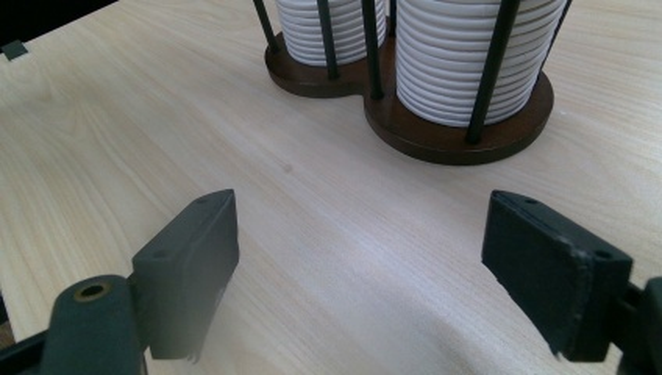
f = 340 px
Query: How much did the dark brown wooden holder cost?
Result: Can't tell from the photo.
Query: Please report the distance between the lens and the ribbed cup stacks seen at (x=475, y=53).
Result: approx. 0.148 meters
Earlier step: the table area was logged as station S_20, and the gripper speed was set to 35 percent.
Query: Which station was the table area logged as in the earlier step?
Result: The table area was logged as station S_20.
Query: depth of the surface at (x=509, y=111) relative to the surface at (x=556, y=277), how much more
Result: approx. 0.106 meters
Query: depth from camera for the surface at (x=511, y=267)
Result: approx. 0.085 meters
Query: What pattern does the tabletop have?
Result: The tabletop has a pale wood-grain pattern of fine streaks.
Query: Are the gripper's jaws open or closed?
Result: They are open.
